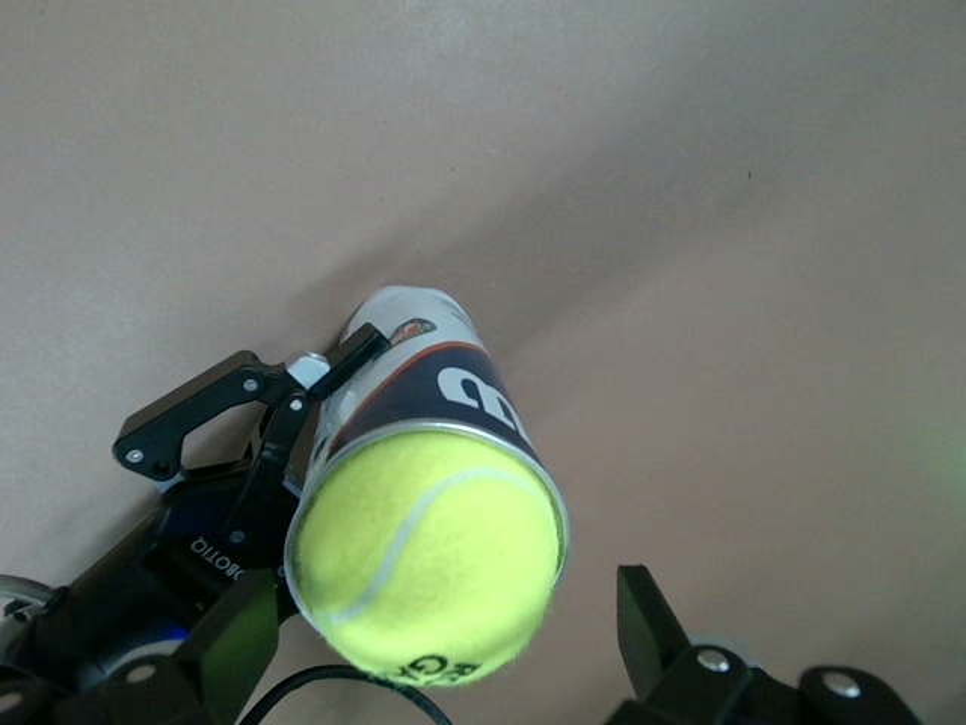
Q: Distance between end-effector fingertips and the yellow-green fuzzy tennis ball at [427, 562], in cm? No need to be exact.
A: Approximately 3 cm.
